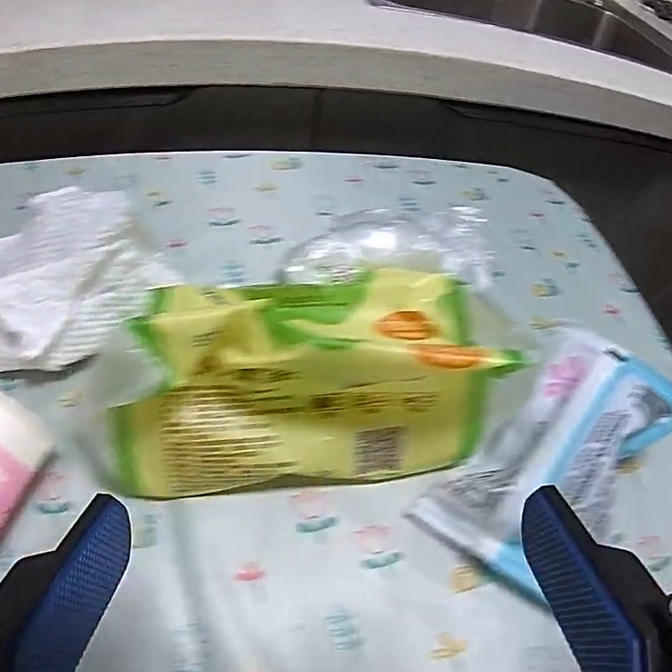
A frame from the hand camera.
Q: If the yellow-green wrapper and the blue-white pouch swapped places, which one would move rightward in the picture, the blue-white pouch or the yellow-green wrapper?
A: the yellow-green wrapper
Q: If the blue-white pouch were in the middle of the frame, which direction, right or left, would the camera turn to put the yellow-green wrapper there instead?
A: left
